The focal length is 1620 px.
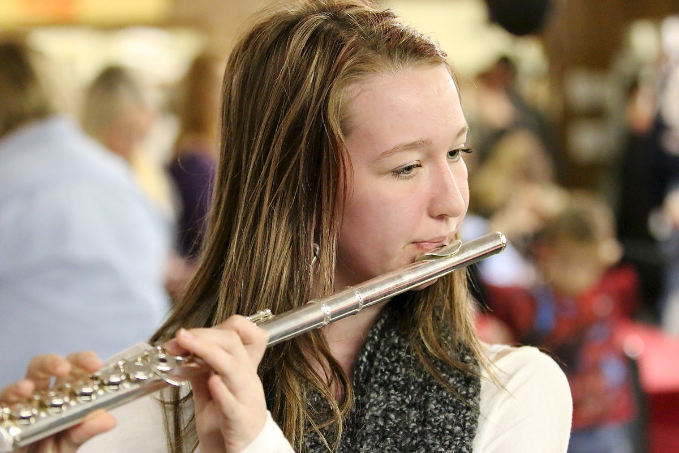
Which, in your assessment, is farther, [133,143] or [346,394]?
[133,143]

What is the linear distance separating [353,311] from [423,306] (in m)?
0.48

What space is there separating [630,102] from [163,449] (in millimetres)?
8898

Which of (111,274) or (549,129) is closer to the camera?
(111,274)

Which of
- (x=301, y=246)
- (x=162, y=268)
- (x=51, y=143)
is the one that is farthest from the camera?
(x=162, y=268)

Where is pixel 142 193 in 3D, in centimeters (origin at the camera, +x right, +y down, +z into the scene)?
(-66, -11, 547)

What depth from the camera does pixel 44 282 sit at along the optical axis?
4.41 metres

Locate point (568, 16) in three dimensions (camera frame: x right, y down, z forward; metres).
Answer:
(1.76, -1.61, 12.41)

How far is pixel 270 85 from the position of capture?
234cm

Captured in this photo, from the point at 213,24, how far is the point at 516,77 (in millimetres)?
2056

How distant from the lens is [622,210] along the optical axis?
10.7 meters

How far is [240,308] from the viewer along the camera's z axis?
2.35 m

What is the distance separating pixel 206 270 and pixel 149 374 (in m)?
0.65

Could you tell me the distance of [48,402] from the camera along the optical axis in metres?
1.82

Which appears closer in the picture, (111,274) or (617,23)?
(111,274)

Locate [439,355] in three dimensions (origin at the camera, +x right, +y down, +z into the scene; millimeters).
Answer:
(154, 197, 2475)

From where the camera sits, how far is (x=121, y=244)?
15.6 feet

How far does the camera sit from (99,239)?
4.54m

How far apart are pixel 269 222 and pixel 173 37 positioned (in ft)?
28.2

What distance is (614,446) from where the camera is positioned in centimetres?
433

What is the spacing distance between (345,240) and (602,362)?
2.28 m

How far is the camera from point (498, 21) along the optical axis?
557cm

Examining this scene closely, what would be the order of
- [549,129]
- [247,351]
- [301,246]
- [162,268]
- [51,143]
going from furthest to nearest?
1. [549,129]
2. [162,268]
3. [51,143]
4. [301,246]
5. [247,351]
